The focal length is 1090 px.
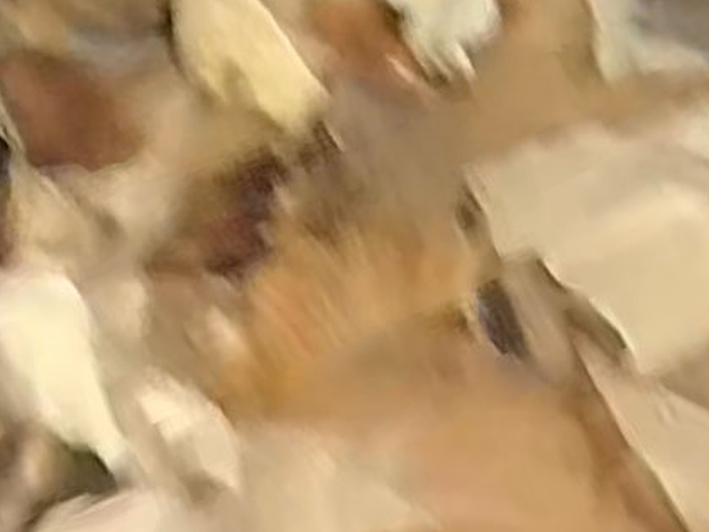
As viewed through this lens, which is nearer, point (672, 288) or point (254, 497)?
point (254, 497)

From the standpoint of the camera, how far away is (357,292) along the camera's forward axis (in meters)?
0.520

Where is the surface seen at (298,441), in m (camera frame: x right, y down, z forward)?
(-0.026, 0.078, 0.493)

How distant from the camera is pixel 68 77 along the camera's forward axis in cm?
53.8

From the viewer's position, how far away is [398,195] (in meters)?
0.531

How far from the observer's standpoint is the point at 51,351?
463 mm

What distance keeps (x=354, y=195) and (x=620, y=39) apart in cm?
20.7

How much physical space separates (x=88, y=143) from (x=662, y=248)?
28.4 cm

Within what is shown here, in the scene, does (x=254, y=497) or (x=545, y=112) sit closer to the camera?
(x=254, y=497)

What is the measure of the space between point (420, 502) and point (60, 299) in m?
0.181

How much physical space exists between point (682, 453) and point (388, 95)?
8.62 inches

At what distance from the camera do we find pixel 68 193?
20.94 inches

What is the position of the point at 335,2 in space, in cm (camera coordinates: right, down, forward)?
(-1.2, -15.2, 63.4)

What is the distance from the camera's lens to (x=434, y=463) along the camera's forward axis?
1.647 ft

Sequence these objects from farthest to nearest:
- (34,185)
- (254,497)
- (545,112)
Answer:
(545,112) → (34,185) → (254,497)

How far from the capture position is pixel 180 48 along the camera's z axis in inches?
23.41

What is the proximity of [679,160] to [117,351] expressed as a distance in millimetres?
288

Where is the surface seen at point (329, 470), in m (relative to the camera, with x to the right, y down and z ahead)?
(-0.013, 0.090, 0.490)

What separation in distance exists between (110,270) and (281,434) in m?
0.116

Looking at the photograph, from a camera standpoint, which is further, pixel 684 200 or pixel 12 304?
pixel 684 200

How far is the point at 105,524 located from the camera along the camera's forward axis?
1.329 ft

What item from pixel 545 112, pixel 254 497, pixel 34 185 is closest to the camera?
pixel 254 497

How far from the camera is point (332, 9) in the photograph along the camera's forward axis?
633mm
